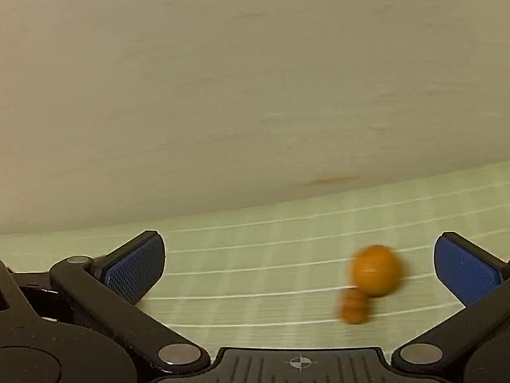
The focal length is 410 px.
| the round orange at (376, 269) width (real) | 4 centimeters. |
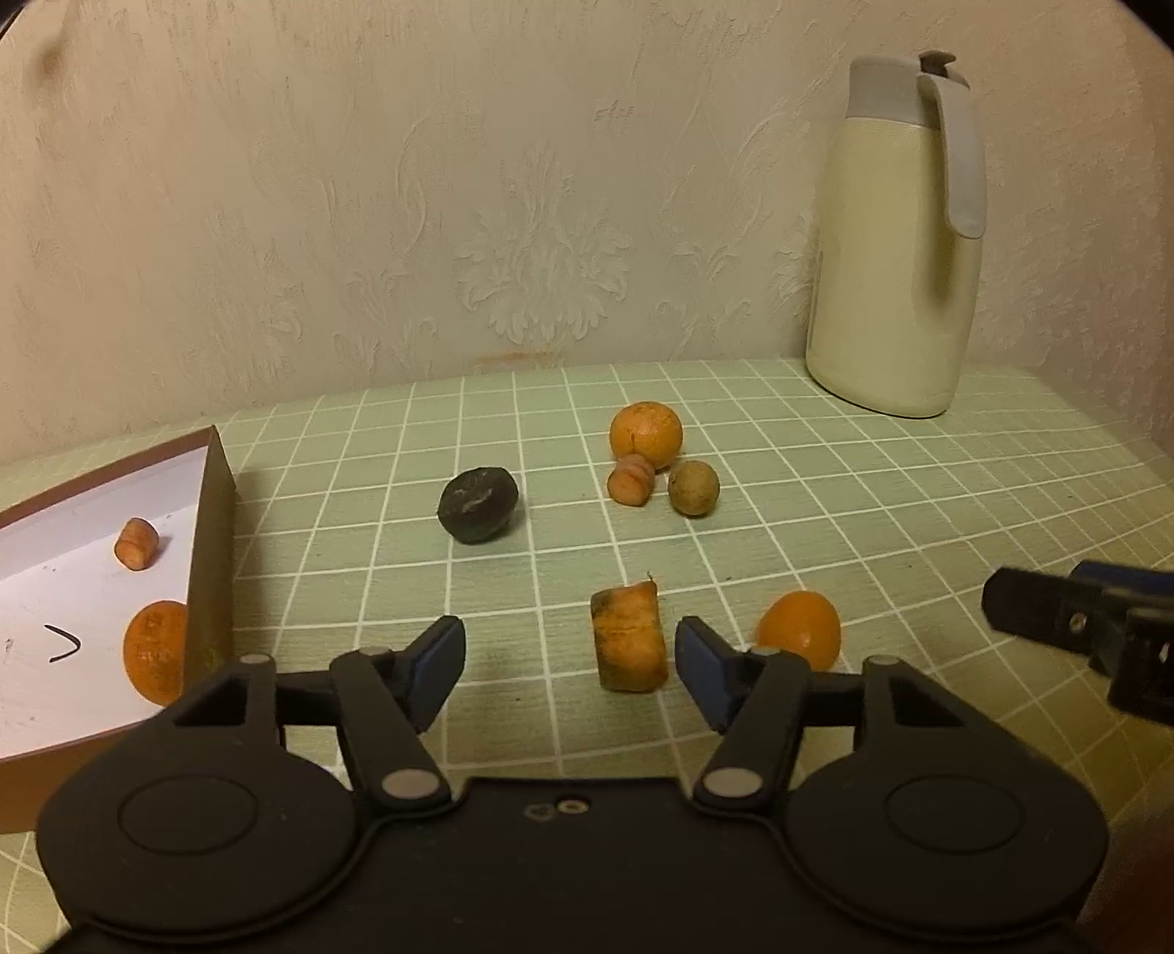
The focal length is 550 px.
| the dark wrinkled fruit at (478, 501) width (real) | 4 centimeters. |
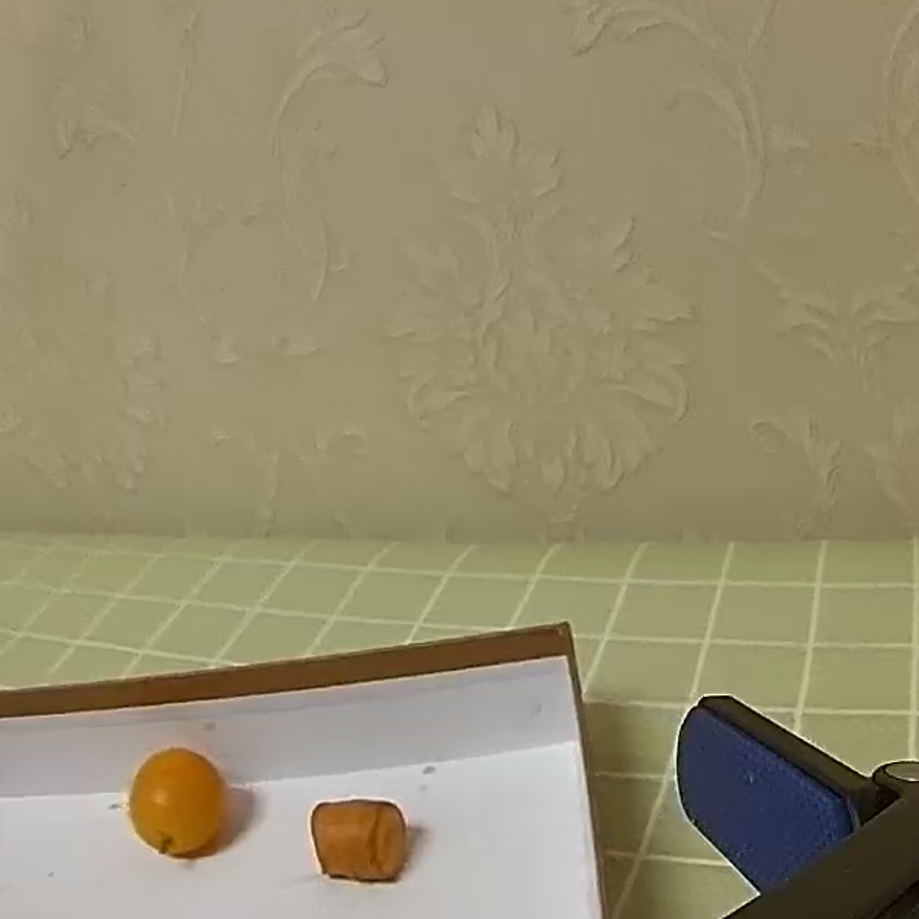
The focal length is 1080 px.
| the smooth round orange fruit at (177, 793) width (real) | 3 centimeters. |
